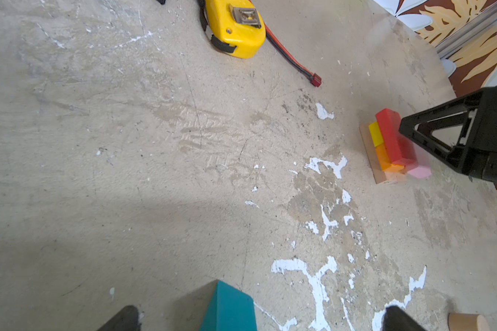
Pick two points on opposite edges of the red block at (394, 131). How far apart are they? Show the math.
Physical size ≈ 6.7 cm
Edges: (387, 108), (404, 165)
Apparent size = √((404 - 387)² + (165 - 108)²) = 59 px
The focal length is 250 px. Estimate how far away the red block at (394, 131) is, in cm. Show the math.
Depth = focal length × physical size / apparent size = 250 × 6.7 / 59 = 28.4 cm
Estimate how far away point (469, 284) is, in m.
0.354
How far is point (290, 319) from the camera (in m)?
0.185
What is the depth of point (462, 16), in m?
0.644
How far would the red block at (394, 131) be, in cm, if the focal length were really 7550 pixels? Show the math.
Depth = focal length × physical size / apparent size = 7550 × 6.7 / 59 = 857.4 cm
